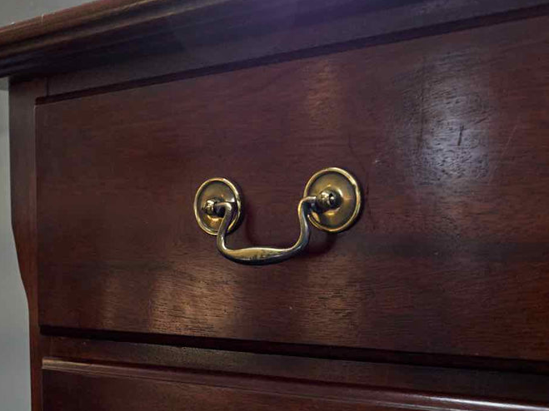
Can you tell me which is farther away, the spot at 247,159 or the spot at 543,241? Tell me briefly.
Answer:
The spot at 247,159 is deeper.
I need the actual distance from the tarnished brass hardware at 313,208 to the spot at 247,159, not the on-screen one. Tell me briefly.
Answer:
roughly 60 millimetres
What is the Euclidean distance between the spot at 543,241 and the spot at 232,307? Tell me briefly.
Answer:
Close to 204 millimetres.
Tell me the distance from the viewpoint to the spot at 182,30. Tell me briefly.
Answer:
663 millimetres from the camera.
